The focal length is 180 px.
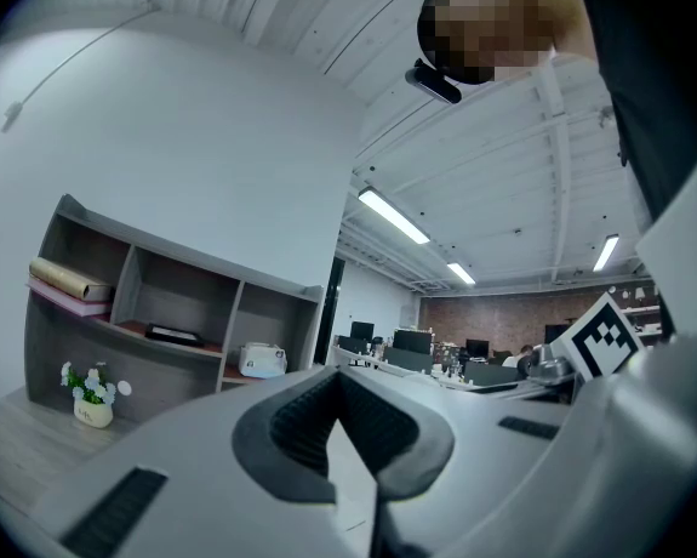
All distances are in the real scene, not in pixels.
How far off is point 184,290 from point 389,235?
301.0cm

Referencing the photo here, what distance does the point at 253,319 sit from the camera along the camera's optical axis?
546 millimetres

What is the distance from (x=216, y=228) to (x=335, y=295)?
133.55 inches

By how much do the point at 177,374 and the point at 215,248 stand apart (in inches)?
16.07

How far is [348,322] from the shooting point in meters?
3.820

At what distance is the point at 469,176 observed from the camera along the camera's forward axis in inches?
62.63

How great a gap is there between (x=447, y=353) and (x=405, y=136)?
244.5 centimetres

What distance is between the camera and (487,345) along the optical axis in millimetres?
3408

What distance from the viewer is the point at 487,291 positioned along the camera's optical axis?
3.956m

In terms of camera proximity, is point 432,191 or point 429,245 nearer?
point 432,191

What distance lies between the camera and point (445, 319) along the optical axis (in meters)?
4.580

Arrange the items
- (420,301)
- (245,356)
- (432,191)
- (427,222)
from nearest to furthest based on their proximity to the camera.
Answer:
1. (245,356)
2. (432,191)
3. (427,222)
4. (420,301)

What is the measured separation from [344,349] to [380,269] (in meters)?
1.928

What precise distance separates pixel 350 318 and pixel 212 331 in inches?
138.03

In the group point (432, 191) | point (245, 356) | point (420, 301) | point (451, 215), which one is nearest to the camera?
point (245, 356)

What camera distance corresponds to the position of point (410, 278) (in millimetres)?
4530

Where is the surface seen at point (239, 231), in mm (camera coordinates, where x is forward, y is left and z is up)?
(535, 360, 161)

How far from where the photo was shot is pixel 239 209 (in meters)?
0.537

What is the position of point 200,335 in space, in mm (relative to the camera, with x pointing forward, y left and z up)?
(434, 440, -170)

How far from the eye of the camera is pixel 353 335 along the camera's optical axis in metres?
3.365

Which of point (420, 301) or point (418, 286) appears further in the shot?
point (420, 301)

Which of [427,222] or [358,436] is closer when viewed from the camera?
[358,436]

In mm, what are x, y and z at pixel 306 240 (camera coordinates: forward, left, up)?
(697, 166, 152)
